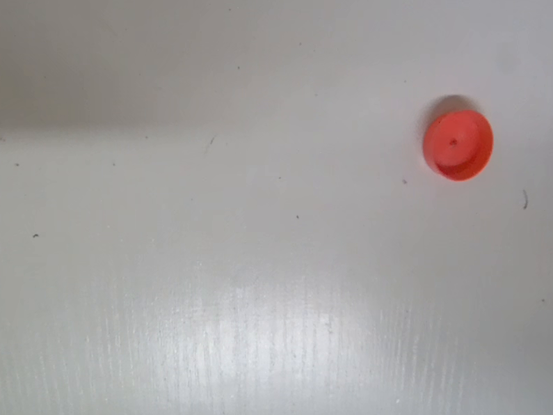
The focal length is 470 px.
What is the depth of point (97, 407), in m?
0.195
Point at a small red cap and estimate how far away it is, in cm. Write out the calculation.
Location: (457, 141)
Edge pixels: (423, 145), (492, 145)
Span in pixels = 492 - 423 = 69 px
Actual span ≈ 2.8 cm
Distance = focal length · actual span / span in pixels = 470 · 2.8 / 69 = 19.1 cm
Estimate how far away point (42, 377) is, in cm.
18.9
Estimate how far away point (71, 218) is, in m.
0.177
